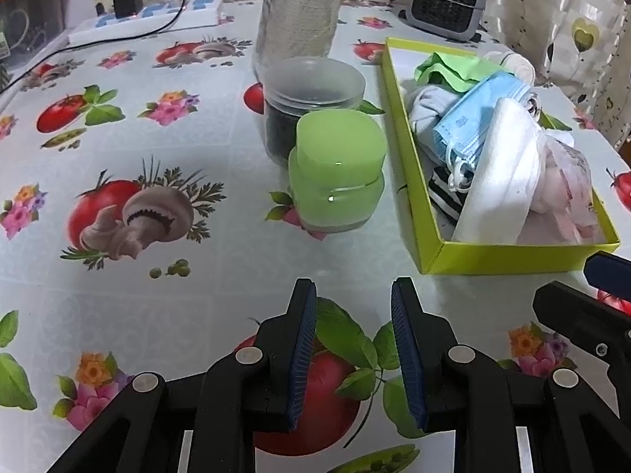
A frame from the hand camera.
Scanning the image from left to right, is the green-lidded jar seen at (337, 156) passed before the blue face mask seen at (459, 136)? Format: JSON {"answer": "yes"}
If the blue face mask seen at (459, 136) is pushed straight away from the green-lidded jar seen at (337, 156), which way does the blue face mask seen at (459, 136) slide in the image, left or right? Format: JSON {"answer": "right"}
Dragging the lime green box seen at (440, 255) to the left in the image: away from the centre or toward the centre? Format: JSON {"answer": "toward the centre"}
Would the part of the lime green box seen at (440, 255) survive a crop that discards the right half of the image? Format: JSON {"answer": "no"}
